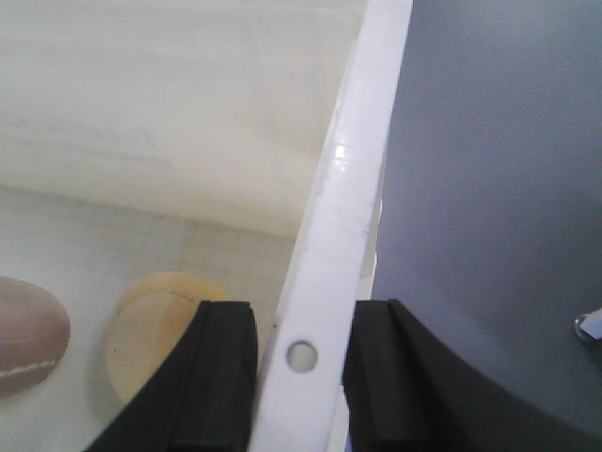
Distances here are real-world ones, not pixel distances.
measured distance point (306, 62) to point (78, 29): 10.4 cm
measured distance point (298, 92) to point (343, 400): 12.8 cm
measured distance point (334, 350) to point (211, 103): 16.8 cm
point (343, 400) z-depth: 15.2 cm
which farther point (334, 350) vs point (150, 18): point (150, 18)
